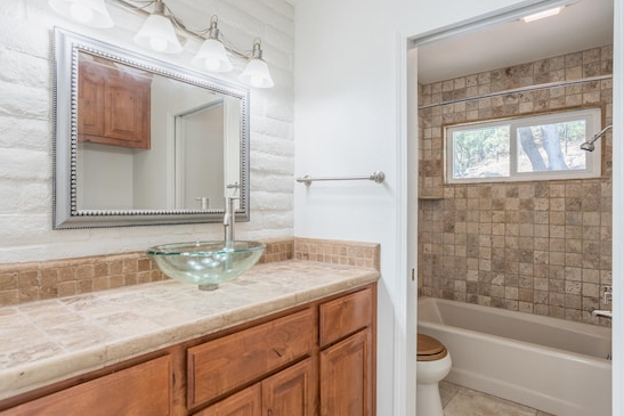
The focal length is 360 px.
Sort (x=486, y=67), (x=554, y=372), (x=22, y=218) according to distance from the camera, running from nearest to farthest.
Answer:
(x=22, y=218), (x=554, y=372), (x=486, y=67)

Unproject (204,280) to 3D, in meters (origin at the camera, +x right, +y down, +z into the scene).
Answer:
(-0.36, 0.24, 1.19)

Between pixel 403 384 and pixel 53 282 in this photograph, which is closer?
pixel 53 282

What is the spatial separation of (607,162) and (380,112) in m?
1.95

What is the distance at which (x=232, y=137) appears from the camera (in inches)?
68.4

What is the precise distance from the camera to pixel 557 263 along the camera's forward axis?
267 cm

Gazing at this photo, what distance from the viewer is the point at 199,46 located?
62.9 inches

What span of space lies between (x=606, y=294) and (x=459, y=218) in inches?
47.4

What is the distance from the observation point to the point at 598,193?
2.51m

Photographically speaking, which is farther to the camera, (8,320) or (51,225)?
(51,225)

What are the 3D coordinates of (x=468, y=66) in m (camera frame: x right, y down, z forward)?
(1.27, -1.14, 2.86)

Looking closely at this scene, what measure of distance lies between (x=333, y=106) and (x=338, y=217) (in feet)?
1.91

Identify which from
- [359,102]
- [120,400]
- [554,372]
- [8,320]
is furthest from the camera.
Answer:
[554,372]

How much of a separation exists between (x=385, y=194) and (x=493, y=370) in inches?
62.2

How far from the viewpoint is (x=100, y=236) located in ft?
4.30

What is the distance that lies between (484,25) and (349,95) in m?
0.65

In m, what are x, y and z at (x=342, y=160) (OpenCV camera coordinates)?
(0.16, -0.25, 1.83)

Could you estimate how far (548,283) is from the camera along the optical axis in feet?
8.88

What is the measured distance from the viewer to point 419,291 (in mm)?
3319

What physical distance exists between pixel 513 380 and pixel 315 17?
8.29 ft

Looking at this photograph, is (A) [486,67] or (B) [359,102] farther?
(A) [486,67]

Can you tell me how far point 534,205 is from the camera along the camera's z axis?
2.77 m

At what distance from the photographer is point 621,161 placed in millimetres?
1154
